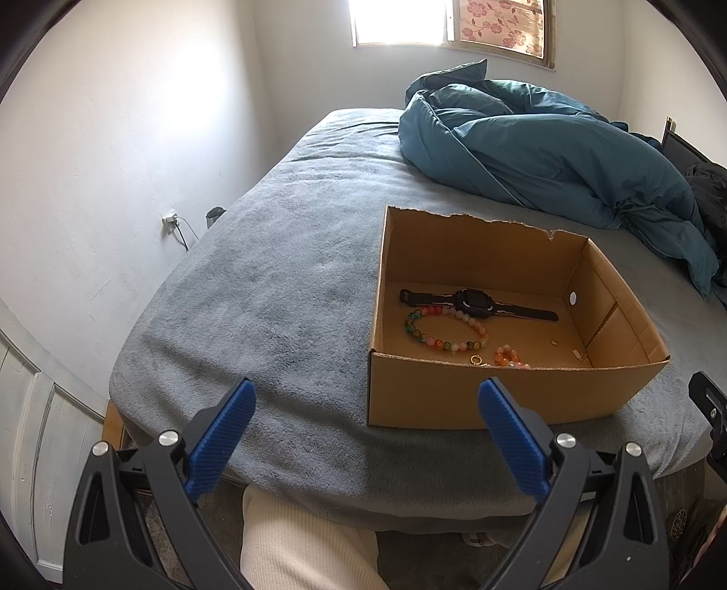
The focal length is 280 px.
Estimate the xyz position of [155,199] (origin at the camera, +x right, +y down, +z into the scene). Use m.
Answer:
(-0.939, -0.482, 0.934)

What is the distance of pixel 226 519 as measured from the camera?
0.559 meters

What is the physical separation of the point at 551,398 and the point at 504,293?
217 millimetres

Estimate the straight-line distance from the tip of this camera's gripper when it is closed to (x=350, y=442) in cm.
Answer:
14.0

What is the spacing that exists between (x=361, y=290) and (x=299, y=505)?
26.8cm

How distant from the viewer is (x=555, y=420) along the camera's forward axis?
0.707ft

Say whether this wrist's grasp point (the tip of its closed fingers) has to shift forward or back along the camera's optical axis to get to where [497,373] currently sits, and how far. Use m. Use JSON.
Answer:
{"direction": "forward", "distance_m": 0.030}

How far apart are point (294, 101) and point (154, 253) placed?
58.34 inches

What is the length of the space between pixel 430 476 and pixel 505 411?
170mm

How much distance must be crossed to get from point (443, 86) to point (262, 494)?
1120 mm

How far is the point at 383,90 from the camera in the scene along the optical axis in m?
1.505

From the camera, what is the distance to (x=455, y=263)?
14.02 inches

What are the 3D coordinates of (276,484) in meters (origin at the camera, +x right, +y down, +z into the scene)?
(-0.080, 0.163, 0.210)

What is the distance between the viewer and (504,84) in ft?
2.138

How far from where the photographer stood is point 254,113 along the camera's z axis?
1.503 metres

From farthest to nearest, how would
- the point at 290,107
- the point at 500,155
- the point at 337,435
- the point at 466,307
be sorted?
the point at 290,107, the point at 500,155, the point at 466,307, the point at 337,435

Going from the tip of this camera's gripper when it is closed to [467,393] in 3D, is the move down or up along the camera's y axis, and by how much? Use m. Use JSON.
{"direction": "down", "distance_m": 0.027}

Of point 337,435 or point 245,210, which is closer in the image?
point 337,435

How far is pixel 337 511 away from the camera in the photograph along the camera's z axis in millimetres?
207

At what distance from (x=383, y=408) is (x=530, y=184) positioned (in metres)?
0.625

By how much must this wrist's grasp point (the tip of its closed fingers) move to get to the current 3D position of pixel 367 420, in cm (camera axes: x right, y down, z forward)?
(0.4, 6.6, 10.6)

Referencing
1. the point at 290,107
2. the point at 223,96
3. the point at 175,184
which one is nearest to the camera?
the point at 175,184

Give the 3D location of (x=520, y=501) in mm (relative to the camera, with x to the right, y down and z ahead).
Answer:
(146, 183, 184)

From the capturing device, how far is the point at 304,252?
0.429 m

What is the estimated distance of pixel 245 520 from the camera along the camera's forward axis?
0.731ft

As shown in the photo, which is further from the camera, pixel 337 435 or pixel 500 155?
pixel 500 155

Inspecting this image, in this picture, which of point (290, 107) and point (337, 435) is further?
point (290, 107)
